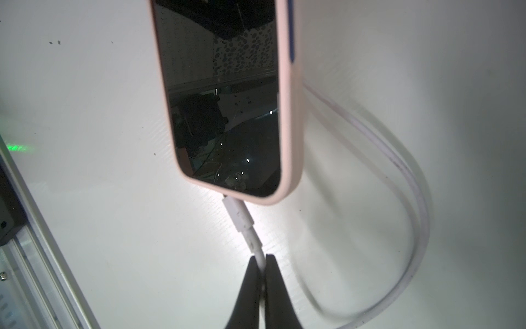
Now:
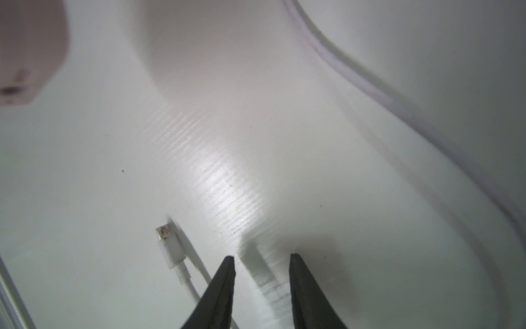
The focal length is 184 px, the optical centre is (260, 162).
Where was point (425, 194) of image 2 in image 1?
[363, 165]
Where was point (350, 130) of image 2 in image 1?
[316, 124]
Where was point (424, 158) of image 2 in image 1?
[362, 142]
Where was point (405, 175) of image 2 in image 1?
[350, 153]
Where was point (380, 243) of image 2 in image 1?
[336, 199]
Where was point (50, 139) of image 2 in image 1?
[96, 130]
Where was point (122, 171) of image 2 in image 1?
[154, 154]
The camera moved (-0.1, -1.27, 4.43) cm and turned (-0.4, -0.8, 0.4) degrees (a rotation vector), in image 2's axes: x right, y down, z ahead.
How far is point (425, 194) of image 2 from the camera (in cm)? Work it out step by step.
In image 1: (363, 165)
Lens distortion: small
Corrected for the turn = (363, 165) rotated by (0.4, 0.8, -0.4) degrees = (366, 163)
Disparity in x = 366 - 425 = -59 px
Pixels from centre = 366 - 260 = 106 px
Depth = (focal length * move right - pixels from centre * move ahead) / disparity = (184 * (-0.1) - 106 * 4.43) / (-59) = (-18.4 - 469.58) / (-59) = -487.98 / (-59) = 8.3 cm
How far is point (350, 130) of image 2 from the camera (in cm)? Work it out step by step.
In image 1: (316, 124)
Lens distortion: small
Corrected for the turn = (316, 124) rotated by (0.4, 0.8, -0.4) degrees = (319, 122)
Disparity in x = 319 - 350 = -31 px
Pixels from centre = 319 - 260 = 59 px
Depth = (focal length * move right - pixels from centre * move ahead) / disparity = (184 * (-0.1) - 59 * 4.43) / (-31) = (-18.4 - 261.37) / (-31) = -279.77 / (-31) = 9.0 cm
